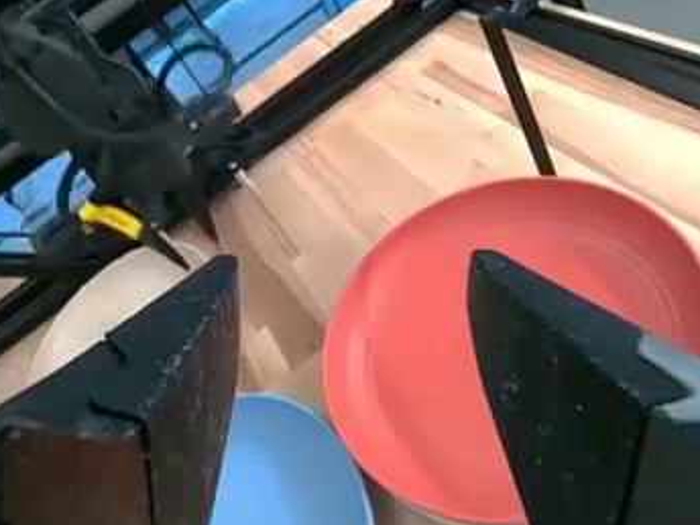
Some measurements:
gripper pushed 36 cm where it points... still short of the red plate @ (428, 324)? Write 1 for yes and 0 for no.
0
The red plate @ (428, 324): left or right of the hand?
The answer is right.
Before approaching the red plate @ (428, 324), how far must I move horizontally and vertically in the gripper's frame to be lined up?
Move the gripper 6.6 cm to the right and 16.2 cm down.
